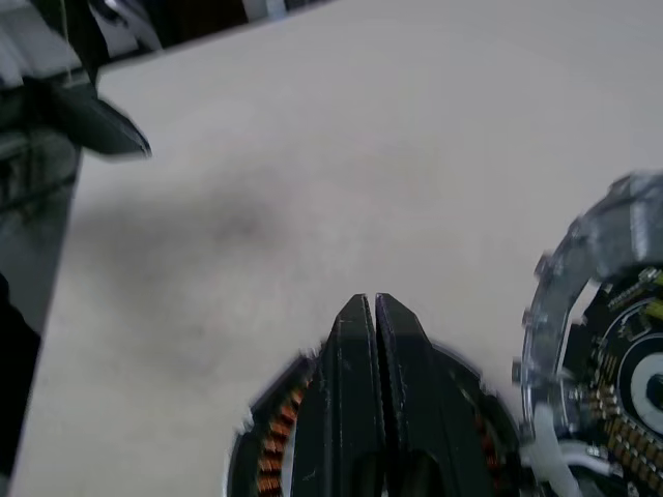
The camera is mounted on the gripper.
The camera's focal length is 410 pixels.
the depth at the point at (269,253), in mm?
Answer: Maybe 274mm.
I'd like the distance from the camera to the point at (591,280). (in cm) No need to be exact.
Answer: 10cm or so.
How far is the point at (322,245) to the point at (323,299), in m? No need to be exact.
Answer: That's roughly 0.04m.
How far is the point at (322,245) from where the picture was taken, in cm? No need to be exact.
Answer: About 27cm from the camera.
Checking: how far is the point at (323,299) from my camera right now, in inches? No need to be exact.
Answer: Its depth is about 9in.
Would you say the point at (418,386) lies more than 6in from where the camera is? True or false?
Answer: false
